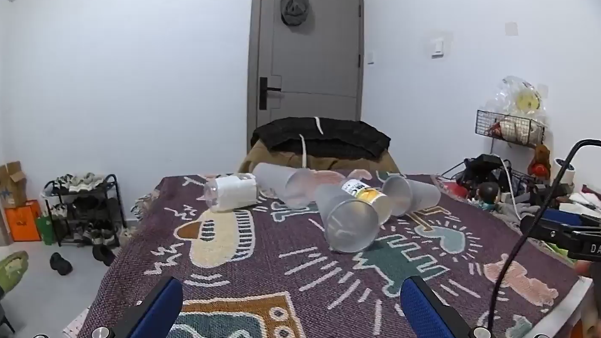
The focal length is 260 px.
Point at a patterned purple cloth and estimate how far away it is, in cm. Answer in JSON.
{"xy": [288, 288], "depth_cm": 31.4}
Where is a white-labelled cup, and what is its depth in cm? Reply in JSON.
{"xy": [232, 192], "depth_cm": 51.5}
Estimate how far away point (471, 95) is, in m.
0.926
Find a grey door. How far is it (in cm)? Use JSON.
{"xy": [307, 46], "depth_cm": 170.2}
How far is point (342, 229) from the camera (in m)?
0.383
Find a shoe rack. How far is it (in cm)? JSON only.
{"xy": [84, 207], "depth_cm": 149.7}
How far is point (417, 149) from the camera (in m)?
1.380
